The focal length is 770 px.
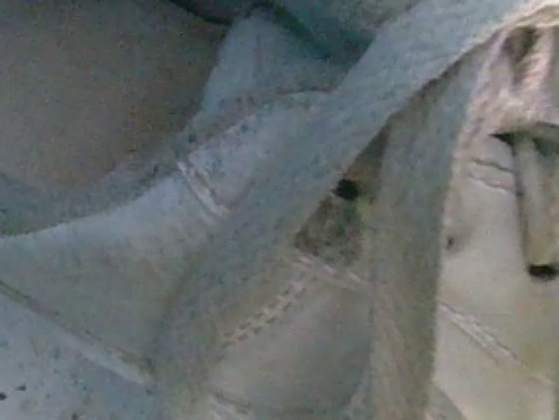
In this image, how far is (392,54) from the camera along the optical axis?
7.3 cm

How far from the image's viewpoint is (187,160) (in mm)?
89

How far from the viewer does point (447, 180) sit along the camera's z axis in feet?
0.24

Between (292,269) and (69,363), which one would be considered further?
(69,363)

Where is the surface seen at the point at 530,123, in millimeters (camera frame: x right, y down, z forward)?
(25, -9, 79)

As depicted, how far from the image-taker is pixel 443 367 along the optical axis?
96mm

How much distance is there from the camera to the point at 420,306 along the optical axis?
0.08 m

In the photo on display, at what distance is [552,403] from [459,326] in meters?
0.02

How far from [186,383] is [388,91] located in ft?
0.16

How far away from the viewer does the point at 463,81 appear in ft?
0.24

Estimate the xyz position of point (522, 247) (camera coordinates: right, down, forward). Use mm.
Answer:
(26, 4, 86)

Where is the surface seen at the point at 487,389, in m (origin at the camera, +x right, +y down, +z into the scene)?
(0.026, 0.022, 0.097)

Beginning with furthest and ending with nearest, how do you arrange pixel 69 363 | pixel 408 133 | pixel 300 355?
pixel 69 363 > pixel 300 355 > pixel 408 133

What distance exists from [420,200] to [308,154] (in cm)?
1.2

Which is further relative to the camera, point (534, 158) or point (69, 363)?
point (69, 363)

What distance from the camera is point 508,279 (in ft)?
0.29

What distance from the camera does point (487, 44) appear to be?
0.233ft

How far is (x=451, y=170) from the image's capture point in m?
0.07

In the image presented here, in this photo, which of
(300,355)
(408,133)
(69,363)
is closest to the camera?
(408,133)

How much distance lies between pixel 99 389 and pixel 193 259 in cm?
10.2

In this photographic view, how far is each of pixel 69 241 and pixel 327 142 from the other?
3.7 centimetres

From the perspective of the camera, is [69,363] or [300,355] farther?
[69,363]
